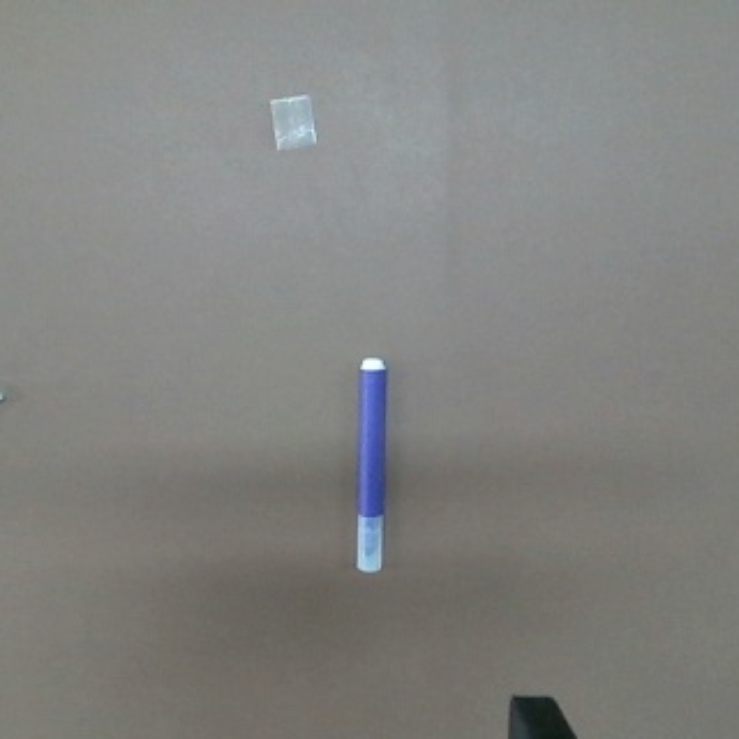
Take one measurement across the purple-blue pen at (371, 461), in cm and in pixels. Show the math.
Physical size ~ 13.5 cm
Opposite edges: (370, 571), (373, 359)
Size in pixels = sqrt((373 - 370)**2 + (571 - 359)**2) = 212 px
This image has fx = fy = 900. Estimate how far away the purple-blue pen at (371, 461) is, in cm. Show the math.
Distance = focal length * physical size / size in pixels = 900 * 13.5 / 212 = 57.3 cm
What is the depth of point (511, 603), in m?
0.56
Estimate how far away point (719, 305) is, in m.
0.53
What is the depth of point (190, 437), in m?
0.56
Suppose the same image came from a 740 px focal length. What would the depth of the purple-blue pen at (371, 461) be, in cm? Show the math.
Distance = focal length * physical size / size in pixels = 740 * 13.5 / 212 = 47.1 cm
